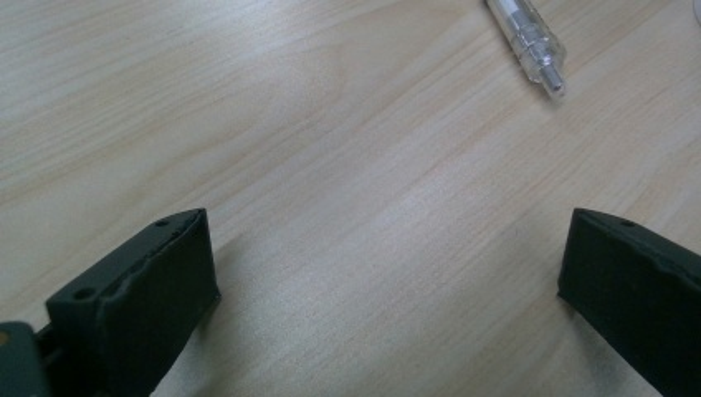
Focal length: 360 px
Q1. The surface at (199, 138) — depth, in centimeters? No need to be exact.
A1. 12cm

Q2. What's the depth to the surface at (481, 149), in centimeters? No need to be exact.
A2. 12cm

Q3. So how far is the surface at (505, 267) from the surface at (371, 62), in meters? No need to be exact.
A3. 0.09m

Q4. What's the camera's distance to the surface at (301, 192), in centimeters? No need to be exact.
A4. 11cm

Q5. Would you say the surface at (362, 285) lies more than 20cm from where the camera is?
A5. no

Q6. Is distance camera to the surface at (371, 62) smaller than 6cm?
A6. no

